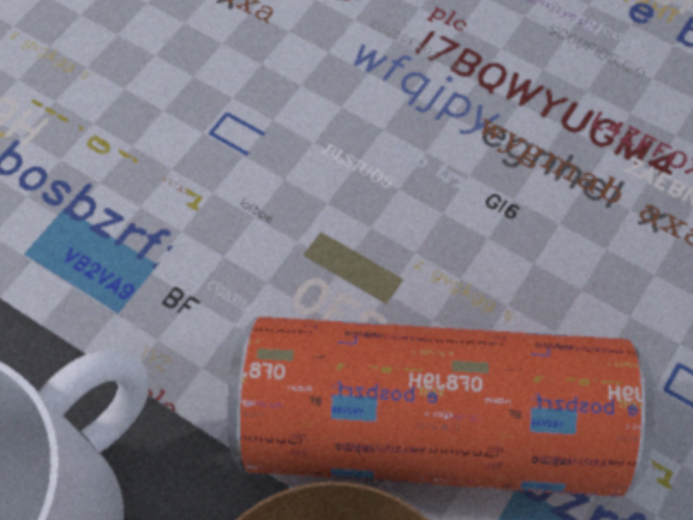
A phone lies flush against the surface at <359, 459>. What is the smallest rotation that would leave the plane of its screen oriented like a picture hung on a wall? 27°.
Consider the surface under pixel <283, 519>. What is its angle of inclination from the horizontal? 69°.
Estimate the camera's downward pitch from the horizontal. 63°.
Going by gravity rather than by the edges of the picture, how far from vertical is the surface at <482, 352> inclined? 65°.
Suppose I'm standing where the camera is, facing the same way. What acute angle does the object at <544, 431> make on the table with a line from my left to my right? 5°.
